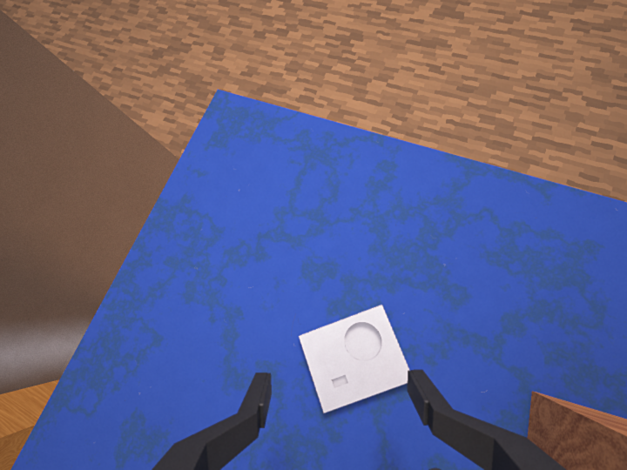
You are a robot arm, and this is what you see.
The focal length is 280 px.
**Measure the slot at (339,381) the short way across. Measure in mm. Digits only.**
6

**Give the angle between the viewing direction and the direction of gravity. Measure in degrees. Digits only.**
16

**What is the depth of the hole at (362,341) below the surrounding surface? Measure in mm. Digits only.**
6

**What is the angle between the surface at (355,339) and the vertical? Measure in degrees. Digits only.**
90

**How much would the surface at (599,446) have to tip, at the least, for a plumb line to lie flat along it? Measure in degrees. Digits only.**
0

